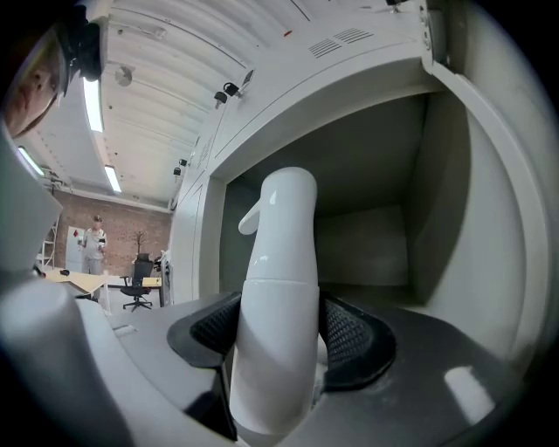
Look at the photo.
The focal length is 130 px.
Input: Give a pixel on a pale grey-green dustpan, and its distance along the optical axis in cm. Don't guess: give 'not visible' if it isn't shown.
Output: not visible
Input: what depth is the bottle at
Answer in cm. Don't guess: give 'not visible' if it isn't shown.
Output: 6.7
